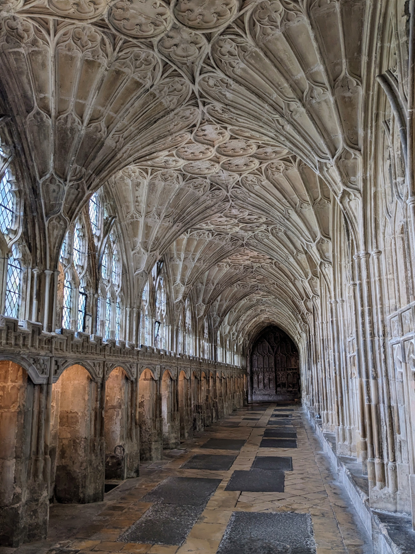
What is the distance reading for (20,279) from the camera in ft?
30.2

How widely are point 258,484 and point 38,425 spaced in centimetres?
563

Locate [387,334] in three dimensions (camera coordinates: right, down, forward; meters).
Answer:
(2.90, 0.93, 7.99)

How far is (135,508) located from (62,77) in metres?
8.38

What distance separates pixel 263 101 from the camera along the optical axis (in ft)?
31.3

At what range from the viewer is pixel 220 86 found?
9778mm

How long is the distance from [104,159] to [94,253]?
326cm

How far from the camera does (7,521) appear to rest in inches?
307

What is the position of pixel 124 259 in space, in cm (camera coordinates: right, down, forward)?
(-257, -53, 1501)

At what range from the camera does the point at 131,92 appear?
961 centimetres

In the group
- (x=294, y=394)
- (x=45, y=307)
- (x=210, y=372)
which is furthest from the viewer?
(x=294, y=394)

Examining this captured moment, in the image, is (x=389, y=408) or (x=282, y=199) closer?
(x=389, y=408)

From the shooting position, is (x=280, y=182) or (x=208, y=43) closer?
(x=208, y=43)

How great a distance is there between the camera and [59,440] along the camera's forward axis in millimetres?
10839

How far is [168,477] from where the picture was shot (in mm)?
12866

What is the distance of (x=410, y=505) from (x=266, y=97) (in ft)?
24.0

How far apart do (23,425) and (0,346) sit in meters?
1.62

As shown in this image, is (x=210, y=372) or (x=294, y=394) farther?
(x=294, y=394)

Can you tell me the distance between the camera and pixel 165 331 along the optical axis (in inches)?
783

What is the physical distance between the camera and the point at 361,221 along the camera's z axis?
8.92 m

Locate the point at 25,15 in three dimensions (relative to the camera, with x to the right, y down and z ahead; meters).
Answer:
(-2.82, -4.04, 7.47)

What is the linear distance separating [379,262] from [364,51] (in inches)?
134

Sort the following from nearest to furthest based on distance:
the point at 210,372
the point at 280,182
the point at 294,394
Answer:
1. the point at 280,182
2. the point at 210,372
3. the point at 294,394
